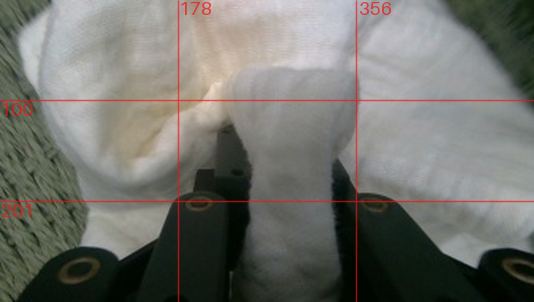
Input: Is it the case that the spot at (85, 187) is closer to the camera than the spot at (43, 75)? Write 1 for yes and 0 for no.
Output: 0
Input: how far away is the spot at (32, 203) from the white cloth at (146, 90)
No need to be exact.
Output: 7 cm
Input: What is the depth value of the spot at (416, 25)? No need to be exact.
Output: 11 cm
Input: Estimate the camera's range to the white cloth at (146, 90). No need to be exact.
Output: 10 cm
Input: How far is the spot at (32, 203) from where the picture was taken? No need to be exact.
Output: 13 cm
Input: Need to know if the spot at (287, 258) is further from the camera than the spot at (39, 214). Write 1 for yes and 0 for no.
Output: 0
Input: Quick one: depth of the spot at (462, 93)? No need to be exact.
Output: 12 cm
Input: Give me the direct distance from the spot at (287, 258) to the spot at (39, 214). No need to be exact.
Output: 11 cm
